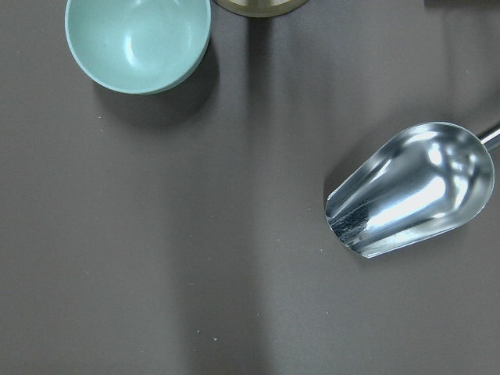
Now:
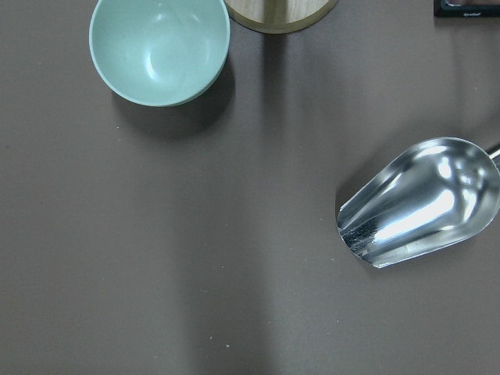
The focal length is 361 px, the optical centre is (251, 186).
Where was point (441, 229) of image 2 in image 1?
[432, 217]
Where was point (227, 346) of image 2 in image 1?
[215, 339]
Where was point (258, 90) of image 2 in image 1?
[243, 76]
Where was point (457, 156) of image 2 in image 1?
[448, 142]
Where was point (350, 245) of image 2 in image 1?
[339, 235]
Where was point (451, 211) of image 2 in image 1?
[442, 198]
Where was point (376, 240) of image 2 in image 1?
[365, 229]
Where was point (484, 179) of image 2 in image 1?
[476, 165]
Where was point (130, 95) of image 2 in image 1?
[109, 83]
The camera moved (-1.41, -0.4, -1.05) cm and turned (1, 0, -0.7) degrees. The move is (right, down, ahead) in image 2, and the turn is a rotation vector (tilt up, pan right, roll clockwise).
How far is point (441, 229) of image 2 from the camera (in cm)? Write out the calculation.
Match in image 1: (432, 217)
Lens distortion: small
Corrected for the turn = (432, 217) rotated by (-1, 0, 0.7) degrees = (432, 226)
Disparity in x = 432 - 441 = -9 px, too small to triangulate
Estimated depth ~ 34.5 cm
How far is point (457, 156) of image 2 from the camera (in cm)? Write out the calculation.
Match in image 1: (448, 142)
Lens distortion: small
Corrected for the turn = (448, 142) rotated by (-1, 0, 0.7) degrees = (448, 151)
Disparity in x = 448 - 457 = -9 px, too small to triangulate
Estimated depth ~ 33.4 cm
